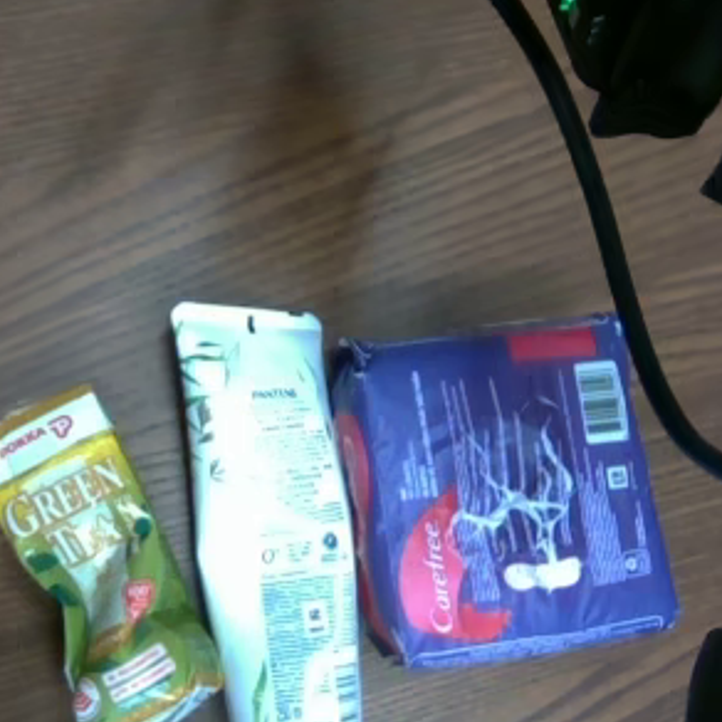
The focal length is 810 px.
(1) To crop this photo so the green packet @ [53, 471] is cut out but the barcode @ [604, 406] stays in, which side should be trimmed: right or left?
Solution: Left.
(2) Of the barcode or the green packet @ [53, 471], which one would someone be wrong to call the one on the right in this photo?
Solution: The green packet.
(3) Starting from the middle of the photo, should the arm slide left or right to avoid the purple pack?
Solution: Left.
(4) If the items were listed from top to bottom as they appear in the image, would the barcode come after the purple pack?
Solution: No.
